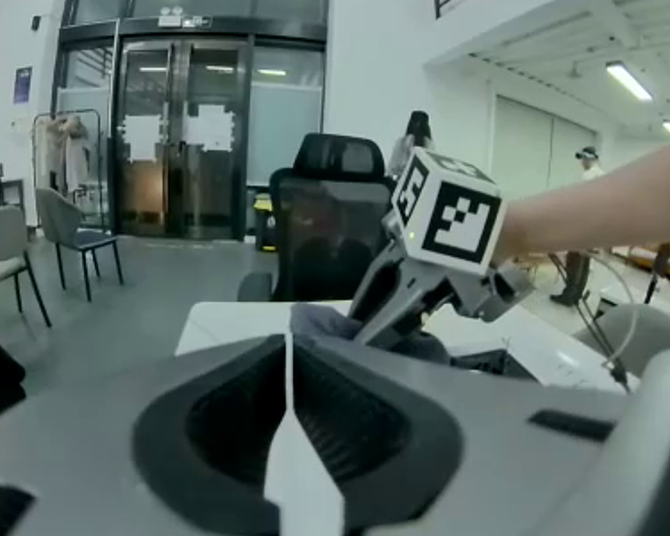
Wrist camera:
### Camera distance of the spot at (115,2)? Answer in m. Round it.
approx. 1.54 m

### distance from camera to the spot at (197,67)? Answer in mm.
approx. 2202 mm

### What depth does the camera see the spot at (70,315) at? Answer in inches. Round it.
approx. 51 in

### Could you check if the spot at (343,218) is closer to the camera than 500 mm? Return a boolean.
false

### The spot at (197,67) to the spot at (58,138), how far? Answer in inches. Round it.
approx. 70 in

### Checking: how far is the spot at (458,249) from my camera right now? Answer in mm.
approx. 194 mm

